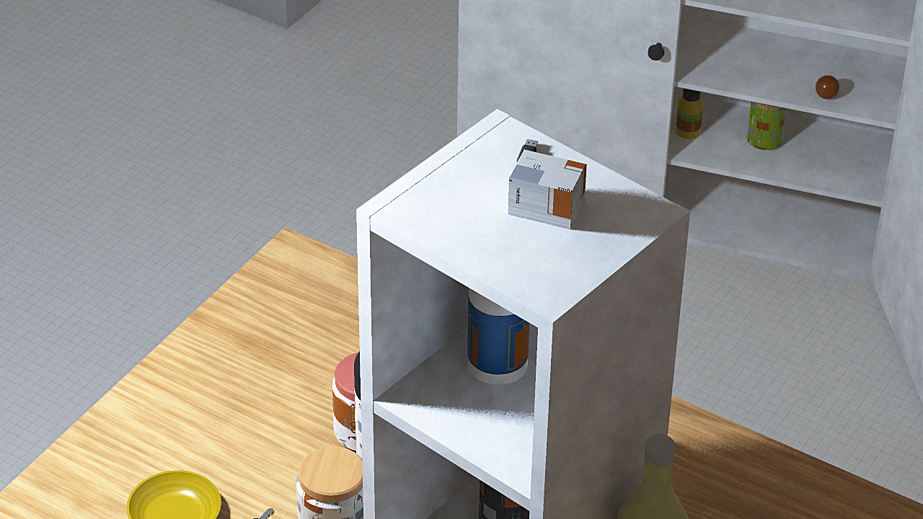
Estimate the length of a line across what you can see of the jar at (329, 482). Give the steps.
True size ≈ 7.3 cm
Opposite edges: (296, 482), (362, 482)
Apparent size = 362 - 296 = 66 px
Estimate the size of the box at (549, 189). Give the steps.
True size ≈ 7.7 cm
Opposite edges: (509, 180), (584, 198)
Apparent size = sqrt((584 - 509)^2 + (198 - 180)^2) = 77 px
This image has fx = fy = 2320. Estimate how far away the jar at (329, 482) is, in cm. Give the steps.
Distance from the camera = focal length * true size / apparent size = 2320 * 7.3 / 66 = 256.6 cm
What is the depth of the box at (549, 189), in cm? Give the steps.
Distance from the camera = focal length * true size / apparent size = 2320 * 7.7 / 77 = 232.0 cm
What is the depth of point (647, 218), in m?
2.284
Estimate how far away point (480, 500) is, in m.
2.623
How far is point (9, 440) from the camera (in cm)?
372.0
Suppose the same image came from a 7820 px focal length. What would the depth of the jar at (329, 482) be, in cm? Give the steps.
Distance from the camera = focal length * true size / apparent size = 7820 * 7.3 / 66 = 864.9 cm
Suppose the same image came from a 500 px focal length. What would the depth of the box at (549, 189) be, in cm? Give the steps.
Distance from the camera = focal length * true size / apparent size = 500 * 7.7 / 77 = 50.0 cm
